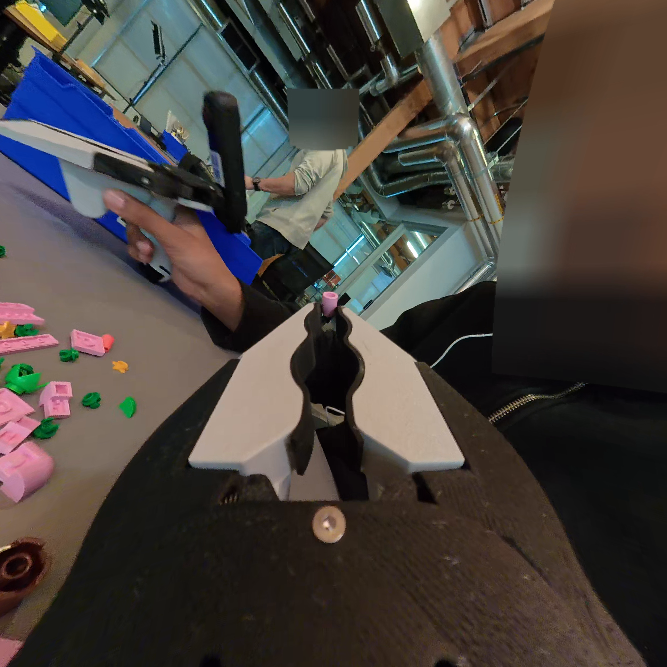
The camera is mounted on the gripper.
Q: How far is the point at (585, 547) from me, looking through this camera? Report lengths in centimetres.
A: 17.0 cm
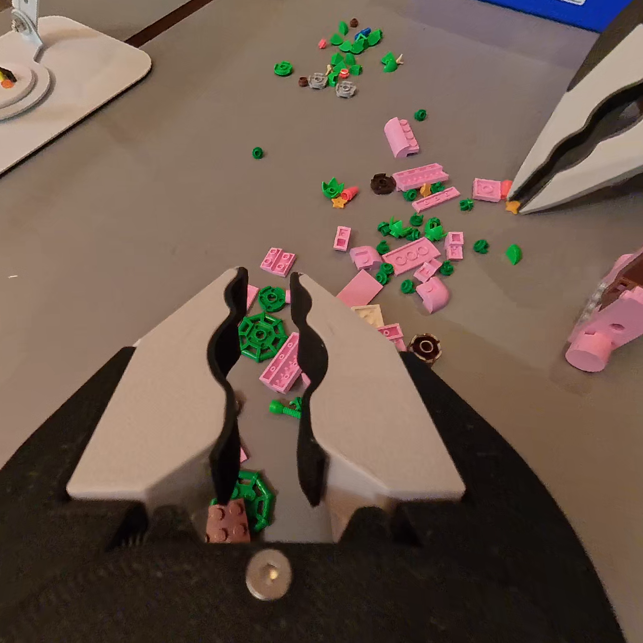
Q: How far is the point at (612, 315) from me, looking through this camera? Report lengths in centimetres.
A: 19.7 cm
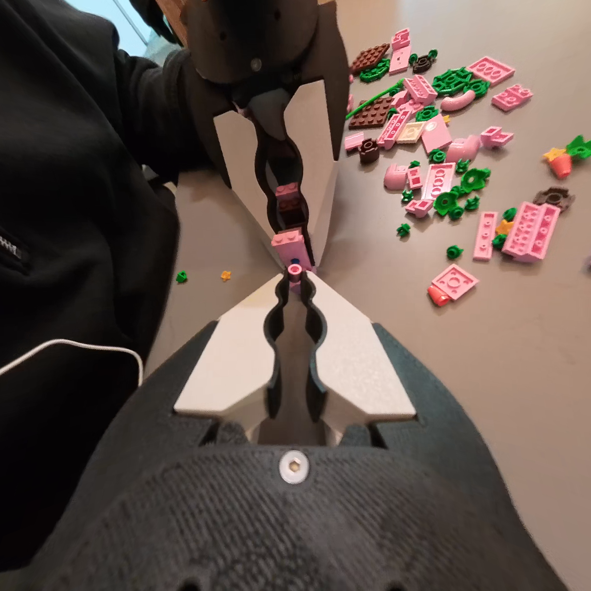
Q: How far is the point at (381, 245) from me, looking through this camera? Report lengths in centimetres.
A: 17.1 cm
